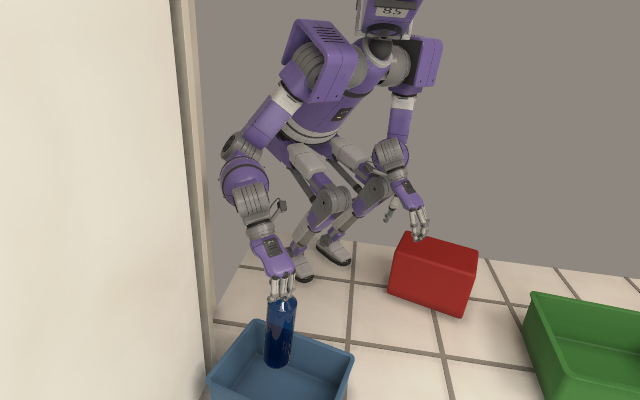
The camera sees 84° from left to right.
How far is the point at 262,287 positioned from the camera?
4.433 ft

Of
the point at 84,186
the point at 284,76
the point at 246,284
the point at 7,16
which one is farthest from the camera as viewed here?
the point at 246,284

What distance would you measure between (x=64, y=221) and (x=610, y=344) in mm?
1550

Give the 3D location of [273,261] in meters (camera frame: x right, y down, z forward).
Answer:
(-0.097, 0.128, 0.746)

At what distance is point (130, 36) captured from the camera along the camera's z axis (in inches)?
19.04

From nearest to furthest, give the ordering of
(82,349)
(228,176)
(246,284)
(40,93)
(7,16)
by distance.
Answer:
(7,16)
(40,93)
(82,349)
(228,176)
(246,284)

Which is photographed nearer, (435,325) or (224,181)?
(224,181)

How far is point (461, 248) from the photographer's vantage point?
4.354ft

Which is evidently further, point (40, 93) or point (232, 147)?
point (232, 147)

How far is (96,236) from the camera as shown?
46.6 centimetres

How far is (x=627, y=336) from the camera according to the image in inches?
45.95

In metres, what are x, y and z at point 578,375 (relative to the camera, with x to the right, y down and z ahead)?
(0.653, 0.443, 0.905)

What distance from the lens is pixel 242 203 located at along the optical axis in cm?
75.6

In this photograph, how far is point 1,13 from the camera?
312 mm

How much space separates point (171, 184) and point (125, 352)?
0.282 meters

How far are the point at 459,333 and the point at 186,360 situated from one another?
0.881 meters

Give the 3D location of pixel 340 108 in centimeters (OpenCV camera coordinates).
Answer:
(6.5, -29.2, 114.4)

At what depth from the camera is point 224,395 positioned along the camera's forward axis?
2.770ft

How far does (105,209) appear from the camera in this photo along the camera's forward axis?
0.476m

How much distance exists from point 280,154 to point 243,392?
758 mm

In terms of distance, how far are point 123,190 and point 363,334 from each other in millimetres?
916

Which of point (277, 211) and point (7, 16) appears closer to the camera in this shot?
point (7, 16)

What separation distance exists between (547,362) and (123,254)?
44.51 inches
